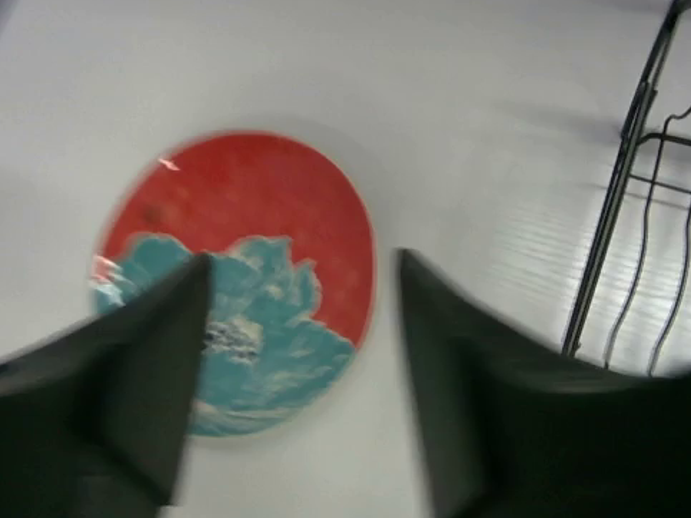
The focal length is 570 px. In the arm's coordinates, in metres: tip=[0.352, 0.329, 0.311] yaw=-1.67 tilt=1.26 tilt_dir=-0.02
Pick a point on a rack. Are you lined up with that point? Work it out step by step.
Rack: at (650, 150)
Where the gripper would land if it went straight down: (413, 357)
Gap right in the image ≈ 0.176 m
Gap up in the image ≈ 0.132 m
Image right, in the arm's axes = (cos(yaw), sin(yaw)) = (cos(-1.67), sin(-1.67)) = (-0.099, -0.995)
Image up, in the arm's axes = (-sin(yaw), cos(yaw)) = (0.995, -0.099)
Move = gap right * image right + gap up * image up = 0.176 * (-0.099, -0.995) + 0.132 * (0.995, -0.099) = (0.114, -0.188) m
Target = tip + move = (0.352, 0.329) + (0.114, -0.188) = (0.466, 0.141) m
Length of the move = sqrt(0.114^2 + (-0.188)^2) = 0.220 m
Lined up (within 0.02 m)? 0.220 >= 0.02, so no
